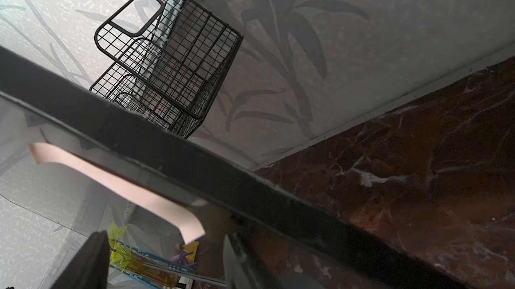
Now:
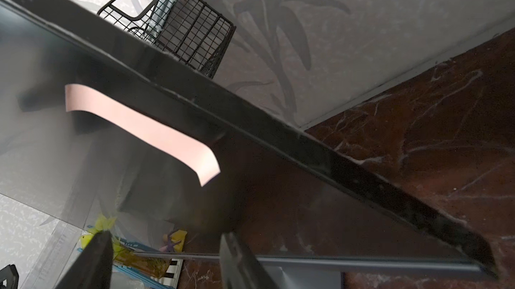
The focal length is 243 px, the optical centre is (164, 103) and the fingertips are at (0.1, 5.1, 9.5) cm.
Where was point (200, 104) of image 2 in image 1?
[168, 172]
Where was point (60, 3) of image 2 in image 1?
[11, 64]
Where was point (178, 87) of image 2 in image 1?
[143, 154]
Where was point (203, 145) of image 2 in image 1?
[181, 207]
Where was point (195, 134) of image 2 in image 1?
[170, 196]
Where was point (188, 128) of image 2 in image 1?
[162, 190]
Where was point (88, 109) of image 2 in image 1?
[58, 161]
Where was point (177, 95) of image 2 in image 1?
[141, 163]
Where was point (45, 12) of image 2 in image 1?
out of view
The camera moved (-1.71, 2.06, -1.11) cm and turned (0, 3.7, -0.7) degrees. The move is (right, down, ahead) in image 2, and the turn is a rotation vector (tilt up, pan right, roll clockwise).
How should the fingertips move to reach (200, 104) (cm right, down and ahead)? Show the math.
In image 1: (168, 172)
Lens distortion: small
Without the rotation = (168, 172) rotated by (0, -3.7, 0.7) degrees = (151, 172)
Shift in y = 172 − 104 = 68 px
Pixels from centre = 172 − 103 = 69 px
Depth = (focal length × move down − pixels from centre × move ahead) ÷ shift = (243 × 2.06 − 69 × (-1.11)) ÷ 68 = (500.58 − (-76.59)) ÷ 68 = 577.17 ÷ 68 = 8.5 cm
Right of the camera = (x − centre x) × depth ÷ focal length = (200 − 164) × 8.5 ÷ 243 = 1.3 cm
Down from the camera = (y − centre y) × depth ÷ focal length = (104 − 103) × 8.5 ÷ 243 = 0.0 cm
From the fingertips = (right, down, depth) − fingertips = (1.3, 0.0, 8.5) − (0.1, 5.1, 9.5) = (1.2, -5.1, -1.0) cm
Would the fingertips close on that exact spot? no
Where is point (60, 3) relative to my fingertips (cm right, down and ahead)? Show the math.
In image 1: (11, 64)
Lens distortion: small
Without the rotation = (11, 64) rotated by (0, -3.7, 0.7) degrees = (-11, 60)
Shift in x = -11 − 60 = -71 px
Pixels from centre = -11 − 164 = -175 px
Depth = (focal length × move right − pixels from centre × move ahead) ÷ shift = (243 × (-1.71) − (-175) × (-1.11)) ÷ (-71) = (-415.53 − 194.25) ÷ (-71) = -609.78 ÷ (-71) = 8.6 cm
Right of the camera ≈ -3.7 cm
Down from the camera ≈ -3.3 cm
From the fingertips = (right, down, depth) − fingertips = (-3.7, -3.3, 8.6) − (0.1, 5.1, 9.5) = (-3.8, -8.4, -0.9) cm
Would the fingertips close on that exact spot? no
